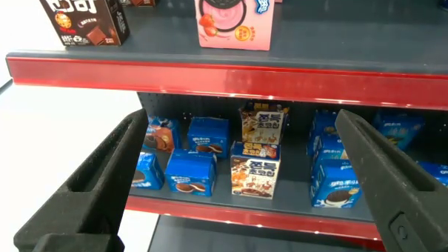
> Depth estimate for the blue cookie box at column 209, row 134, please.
The distance from the camera to the blue cookie box at column 209, row 134 comes out to 0.642 metres.
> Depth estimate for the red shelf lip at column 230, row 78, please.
The distance from the camera to the red shelf lip at column 230, row 78 comes out to 0.307 metres.
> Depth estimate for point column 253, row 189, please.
The distance from the camera to point column 253, row 189 comes out to 0.575 metres.
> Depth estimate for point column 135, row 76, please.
The distance from the camera to point column 135, row 76 comes out to 0.324 metres.
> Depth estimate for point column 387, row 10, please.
The distance from the camera to point column 387, row 10 comes out to 0.397 metres.
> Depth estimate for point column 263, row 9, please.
The distance from the camera to point column 263, row 9 comes out to 0.286 metres.
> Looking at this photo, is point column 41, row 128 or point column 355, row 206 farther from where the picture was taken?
Of the pair point column 41, row 128 and point column 355, row 206, the one farther out is point column 41, row 128.
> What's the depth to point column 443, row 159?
The depth at point column 443, row 159 is 0.671 metres.
